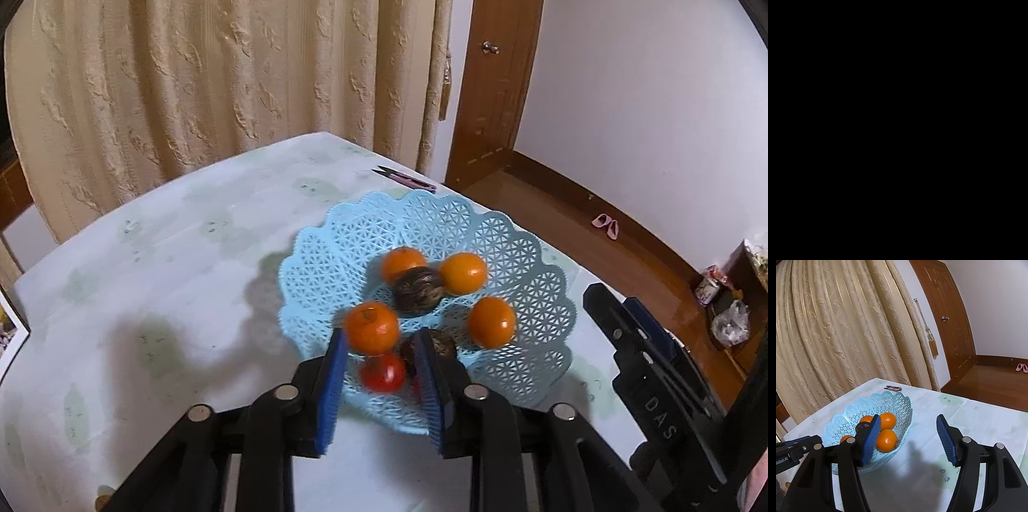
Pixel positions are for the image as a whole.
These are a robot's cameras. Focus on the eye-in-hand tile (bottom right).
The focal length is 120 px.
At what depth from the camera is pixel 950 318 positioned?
1374mm

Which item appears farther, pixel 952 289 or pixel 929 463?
pixel 952 289

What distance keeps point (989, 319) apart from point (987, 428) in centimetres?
218.9

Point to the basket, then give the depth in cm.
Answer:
(890, 403), 27.1 cm

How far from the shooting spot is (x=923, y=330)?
1.123 meters

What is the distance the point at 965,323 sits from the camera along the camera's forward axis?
5.379 feet

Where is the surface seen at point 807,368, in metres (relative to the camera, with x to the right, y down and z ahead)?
(-0.618, -0.114, 0.593)

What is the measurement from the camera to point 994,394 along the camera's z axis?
116.0 cm

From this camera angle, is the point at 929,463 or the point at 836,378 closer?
the point at 929,463

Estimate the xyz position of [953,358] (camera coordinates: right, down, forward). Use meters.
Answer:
(0.700, -0.377, 1.502)

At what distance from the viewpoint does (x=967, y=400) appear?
0.732 ft

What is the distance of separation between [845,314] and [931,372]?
2.756 ft

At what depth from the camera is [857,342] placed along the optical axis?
756 mm

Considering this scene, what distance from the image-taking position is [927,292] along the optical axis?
1098 mm

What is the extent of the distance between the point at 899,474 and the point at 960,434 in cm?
11.8

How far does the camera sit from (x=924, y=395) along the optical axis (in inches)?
12.10

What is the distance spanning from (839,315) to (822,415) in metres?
0.652

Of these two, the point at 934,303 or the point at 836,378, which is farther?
the point at 934,303
